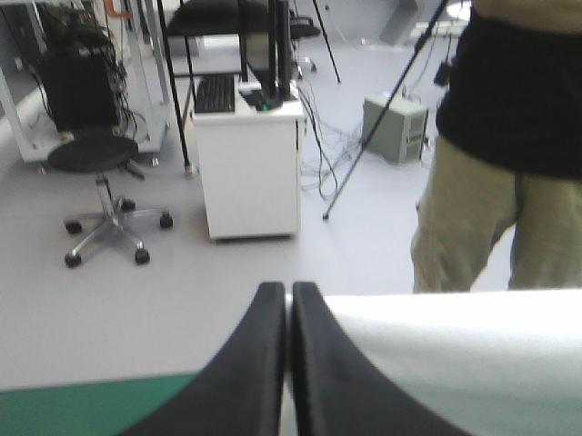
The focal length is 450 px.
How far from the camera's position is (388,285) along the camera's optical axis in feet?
4.930

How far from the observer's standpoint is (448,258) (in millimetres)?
828

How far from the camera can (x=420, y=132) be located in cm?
213.7

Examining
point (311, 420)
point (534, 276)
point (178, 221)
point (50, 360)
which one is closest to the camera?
point (311, 420)

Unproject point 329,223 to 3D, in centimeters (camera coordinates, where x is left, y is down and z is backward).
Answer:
(-17.2, 11.5, -182.4)

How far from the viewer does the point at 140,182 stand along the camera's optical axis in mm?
2208

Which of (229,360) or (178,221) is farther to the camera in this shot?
(178,221)

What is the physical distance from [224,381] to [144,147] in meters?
2.447

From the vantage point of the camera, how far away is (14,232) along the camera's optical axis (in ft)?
6.177

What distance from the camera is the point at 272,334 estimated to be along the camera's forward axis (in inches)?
3.49

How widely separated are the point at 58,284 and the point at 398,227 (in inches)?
49.94

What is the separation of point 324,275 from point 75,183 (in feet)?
4.540

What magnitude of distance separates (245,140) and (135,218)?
2.359ft

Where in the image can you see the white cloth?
(455, 354)

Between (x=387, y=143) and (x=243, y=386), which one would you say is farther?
(x=387, y=143)

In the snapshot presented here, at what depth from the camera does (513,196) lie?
2.458 ft

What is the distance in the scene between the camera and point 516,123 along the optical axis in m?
0.661

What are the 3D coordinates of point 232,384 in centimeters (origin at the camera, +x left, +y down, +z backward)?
(0.9, 3.0, -7.1)
